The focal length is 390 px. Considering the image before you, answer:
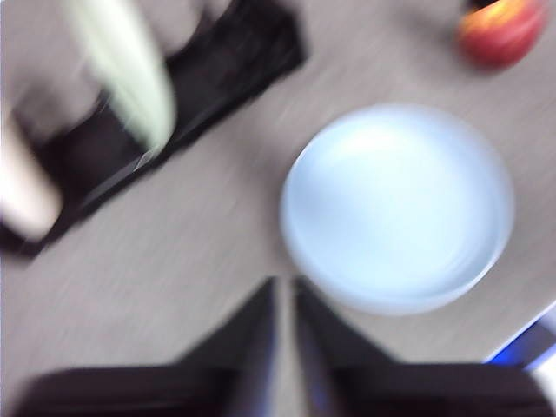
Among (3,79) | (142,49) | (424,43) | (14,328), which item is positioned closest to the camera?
(142,49)

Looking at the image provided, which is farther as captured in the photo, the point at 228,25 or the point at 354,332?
the point at 228,25

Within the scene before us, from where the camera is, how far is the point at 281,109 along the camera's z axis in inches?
18.01

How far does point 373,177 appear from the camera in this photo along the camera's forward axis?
402 mm

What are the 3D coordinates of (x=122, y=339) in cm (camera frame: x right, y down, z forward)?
(-16.0, 12.9, 39.1)

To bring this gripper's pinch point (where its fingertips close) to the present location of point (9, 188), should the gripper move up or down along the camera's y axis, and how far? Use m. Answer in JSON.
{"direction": "up", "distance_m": 0.046}

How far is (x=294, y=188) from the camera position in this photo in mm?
397

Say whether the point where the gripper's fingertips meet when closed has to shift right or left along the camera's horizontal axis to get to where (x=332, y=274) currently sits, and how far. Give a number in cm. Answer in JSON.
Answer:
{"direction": "right", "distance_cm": 4.3}

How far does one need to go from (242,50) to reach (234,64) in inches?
0.86

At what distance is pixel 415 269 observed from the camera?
14.28 inches

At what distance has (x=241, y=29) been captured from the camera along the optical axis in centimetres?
47.9

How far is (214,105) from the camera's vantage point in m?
0.460

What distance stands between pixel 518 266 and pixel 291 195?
215 mm

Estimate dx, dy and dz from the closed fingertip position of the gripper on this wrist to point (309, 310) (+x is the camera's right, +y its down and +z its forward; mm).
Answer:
(6, -3, -20)

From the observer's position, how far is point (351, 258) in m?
0.377

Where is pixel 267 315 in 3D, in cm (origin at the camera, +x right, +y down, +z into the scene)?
(-0.4, 2.7, 10.0)

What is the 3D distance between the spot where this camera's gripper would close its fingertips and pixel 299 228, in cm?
26.4

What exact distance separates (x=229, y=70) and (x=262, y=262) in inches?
9.09

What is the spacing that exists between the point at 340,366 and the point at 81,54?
603mm

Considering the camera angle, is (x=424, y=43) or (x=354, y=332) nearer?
(x=354, y=332)

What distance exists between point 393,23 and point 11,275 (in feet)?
1.719

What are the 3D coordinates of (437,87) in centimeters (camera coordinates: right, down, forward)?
(16.6, -13.3, 43.1)

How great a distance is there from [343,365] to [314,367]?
0.016 meters

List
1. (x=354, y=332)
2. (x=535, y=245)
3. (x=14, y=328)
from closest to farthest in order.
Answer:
(x=354, y=332) < (x=535, y=245) < (x=14, y=328)

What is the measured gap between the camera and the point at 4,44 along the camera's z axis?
0.576 meters

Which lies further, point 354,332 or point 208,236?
point 208,236

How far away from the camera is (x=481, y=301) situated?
0.349m
